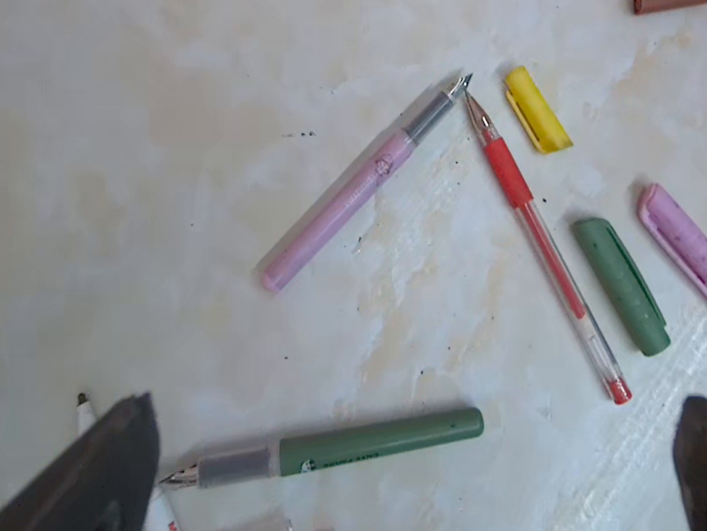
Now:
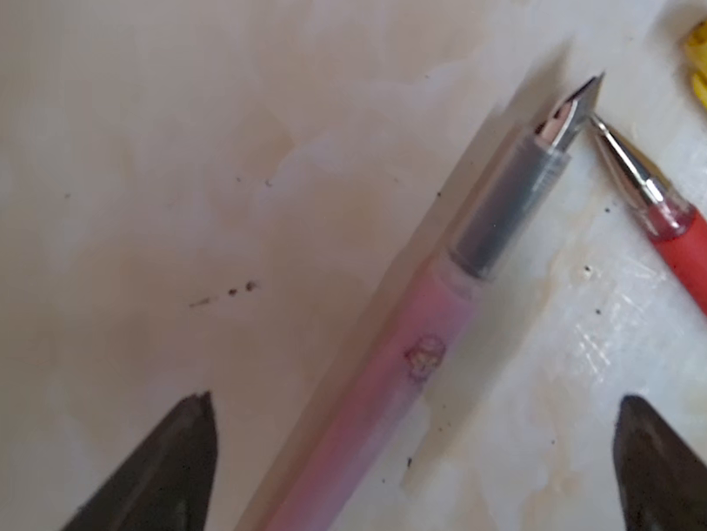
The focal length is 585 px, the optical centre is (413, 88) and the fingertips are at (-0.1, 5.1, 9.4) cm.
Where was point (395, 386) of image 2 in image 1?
[369, 175]
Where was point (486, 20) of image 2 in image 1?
[433, 53]
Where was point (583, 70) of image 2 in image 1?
[466, 73]
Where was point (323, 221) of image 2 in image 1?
[351, 112]
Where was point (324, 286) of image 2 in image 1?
[344, 142]
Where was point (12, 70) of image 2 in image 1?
[245, 23]
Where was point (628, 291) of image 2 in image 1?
[473, 177]
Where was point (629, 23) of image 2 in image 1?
[485, 68]
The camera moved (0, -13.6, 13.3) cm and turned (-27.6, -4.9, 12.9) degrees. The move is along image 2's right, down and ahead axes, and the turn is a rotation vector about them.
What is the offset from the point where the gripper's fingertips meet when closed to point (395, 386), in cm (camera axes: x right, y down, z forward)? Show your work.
In image 1: (369, 175)
Lens distortion: small
Without the rotation = (369, 175) rotated by (27.6, 4.9, -12.9) degrees = (407, -110)
Disparity in y = -110 - 386 = -496 px
Pixels from centre = -110 - 88 = -198 px
Depth = (focal length × move down - pixels from centre × move ahead) / disparity = (585 × (-13.6) - (-198) × 13.3) / (-496) = (-7956 - (-2633.4)) / (-496) = -5322.6 / (-496) = 10.7 cm
Right of the camera ≈ -0.3 cm
Down from the camera ≈ 5.1 cm
From the fingertips = (right, down, depth) - fingertips = (-0.3, 5.1, 10.7) - (-0.1, 5.1, 9.4) = (-0.2, 0.0, 1.3) cm
Between the fingers? maybe
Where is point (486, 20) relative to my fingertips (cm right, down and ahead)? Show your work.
In image 1: (433, 53)
Lens distortion: small
Without the rotation = (433, 53) rotated by (27.6, 4.9, -12.9) degrees = (446, -274)
Disparity in y = -274 - 20 = -294 px
Pixels from centre = -274 - 88 = -362 px
Depth = (focal length × move down - pixels from centre × move ahead) / disparity = (585 × (-13.6) - (-362) × 13.3) / (-294) = (-7956 - (-4814.6)) / (-294) = -3141.4 / (-294) = 10.7 cm
Right of the camera = (x - centre x) × depth / focal length = (486 - 413) × 10.7 / 585 = 1.3 cm
Down from the camera = (y - centre y) × depth / focal length = (20 - 88) × 10.7 / 585 = -1.2 cm
From the fingertips = (right, down, depth) - fingertips = (1.3, -1.2, 10.7) - (-0.1, 5.1, 9.4) = (1.4, -6.3, 1.3) cm
Between the fingers? no
